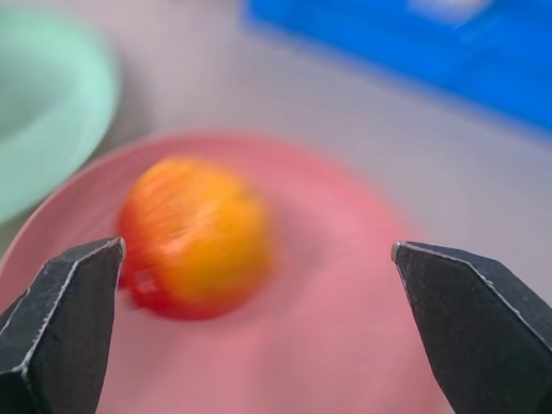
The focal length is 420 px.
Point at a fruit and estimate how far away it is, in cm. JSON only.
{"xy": [193, 223], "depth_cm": 15.7}
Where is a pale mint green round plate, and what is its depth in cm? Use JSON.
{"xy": [45, 75], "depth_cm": 27.3}
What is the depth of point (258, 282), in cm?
16.9
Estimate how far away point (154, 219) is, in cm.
16.0
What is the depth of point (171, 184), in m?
0.17
